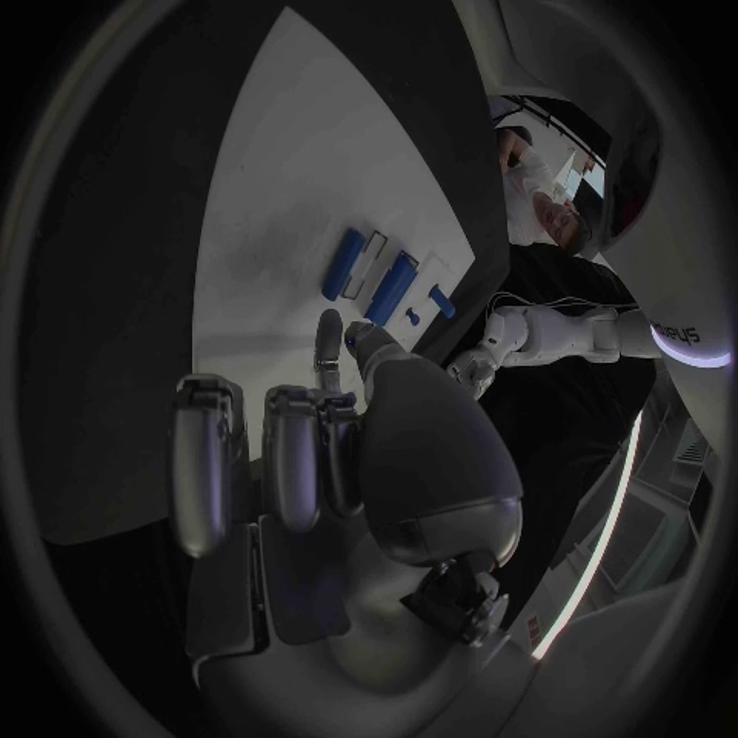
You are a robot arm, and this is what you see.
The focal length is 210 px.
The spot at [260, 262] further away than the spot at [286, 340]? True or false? False
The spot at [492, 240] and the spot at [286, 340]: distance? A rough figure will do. 41 cm
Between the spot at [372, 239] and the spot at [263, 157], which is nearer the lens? The spot at [263, 157]
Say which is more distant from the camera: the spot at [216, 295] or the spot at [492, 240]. The spot at [492, 240]
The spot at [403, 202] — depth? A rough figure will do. 16 cm
